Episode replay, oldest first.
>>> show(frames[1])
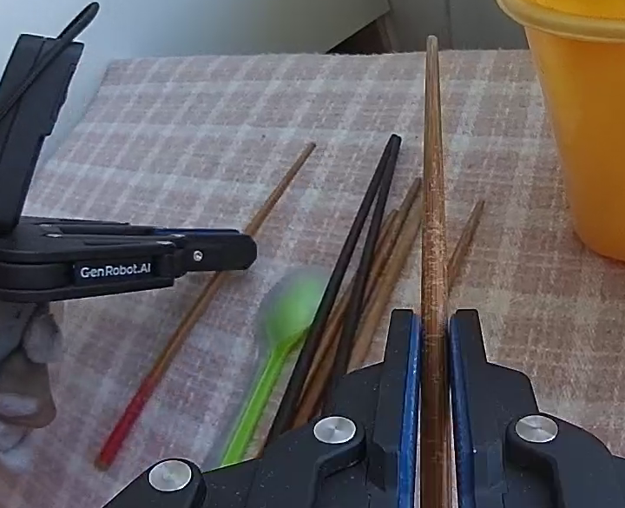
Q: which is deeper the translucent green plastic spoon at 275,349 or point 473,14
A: Point 473,14.
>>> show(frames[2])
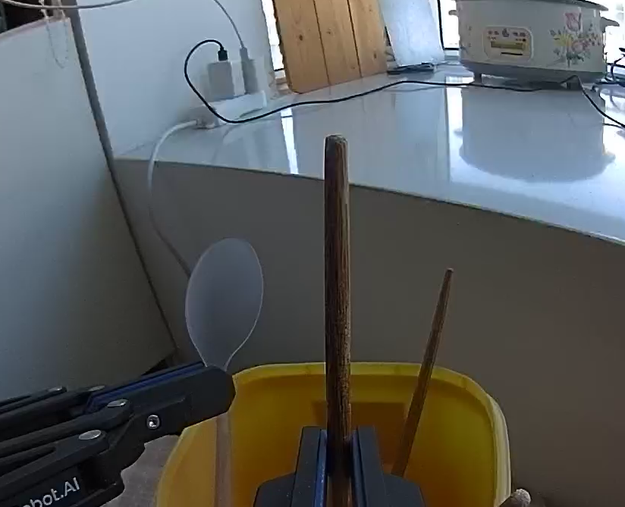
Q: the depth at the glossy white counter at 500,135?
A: Approximately 15.1 in.
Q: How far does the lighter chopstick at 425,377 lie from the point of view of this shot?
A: Approximately 7.8 in.
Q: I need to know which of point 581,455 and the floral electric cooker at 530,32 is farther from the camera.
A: The floral electric cooker at 530,32.
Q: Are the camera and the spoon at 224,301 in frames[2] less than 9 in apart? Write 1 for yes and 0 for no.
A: 1
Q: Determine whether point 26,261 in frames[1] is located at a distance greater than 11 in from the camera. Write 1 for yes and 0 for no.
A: 0
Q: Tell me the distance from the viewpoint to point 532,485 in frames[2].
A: Approximately 11.5 in.
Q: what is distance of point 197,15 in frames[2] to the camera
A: Approximately 22.3 in.
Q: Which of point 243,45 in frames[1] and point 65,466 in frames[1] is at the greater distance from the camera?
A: Point 243,45 in frames[1].
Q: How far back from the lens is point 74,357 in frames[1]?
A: Approximately 11.9 in.
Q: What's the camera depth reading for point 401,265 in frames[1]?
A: Approximately 9.9 in.
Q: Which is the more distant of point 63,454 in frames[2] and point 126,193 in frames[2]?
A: Point 126,193 in frames[2].
